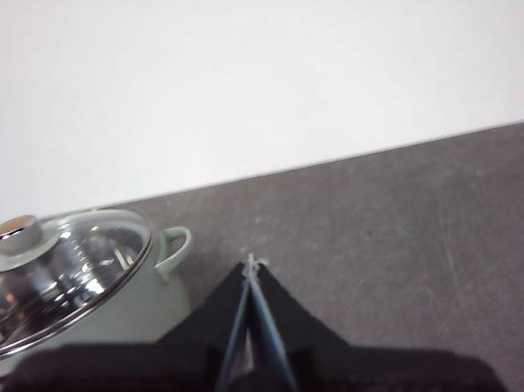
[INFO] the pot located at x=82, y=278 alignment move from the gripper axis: Left by 211 millimeters, down by 200 millimeters
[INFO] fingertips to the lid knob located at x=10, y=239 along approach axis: 211 millimeters
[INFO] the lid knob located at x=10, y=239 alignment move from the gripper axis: Left by 225 millimeters, down by 98 millimeters
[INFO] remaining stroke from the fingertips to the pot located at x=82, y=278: 301 millimeters
